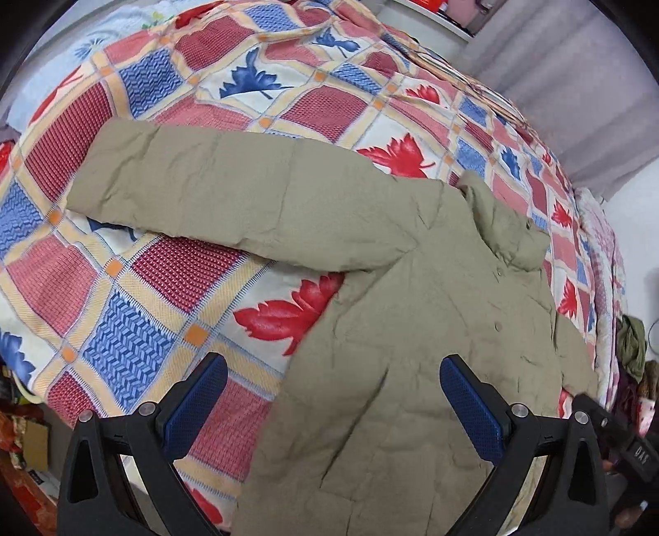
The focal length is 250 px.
Query: How far is the spot at (505, 242) from where the picture was taken in inches? Answer in JSON.
Result: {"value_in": 14.3}
Query: What depth would a depth sensor at the camera report for the spot at (475, 322) in inches? Answer in JSON.
Result: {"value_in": 12.0}
Query: Is the spot at (260, 128) nearer the camera than the spot at (228, 268), or is it the reverse? Answer in JSON.
Result: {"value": "spot at (228, 268)"}
Query: What's the range from the camera to the spot at (410, 128) in inches? Answer in JSON.
Result: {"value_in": 15.4}
Query: i need the depth for the spot at (138, 231)
Report lengths in inches. Answer in JSON.
Result: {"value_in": 8.4}
Query: Looking at this photo, what's the depth of the spot at (206, 213) in inches? Answer in JSON.
Result: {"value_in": 8.7}
Query: Checking: how far is the spot at (206, 213) from the spot at (228, 268) in inches? Answer in JSON.
Result: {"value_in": 2.3}
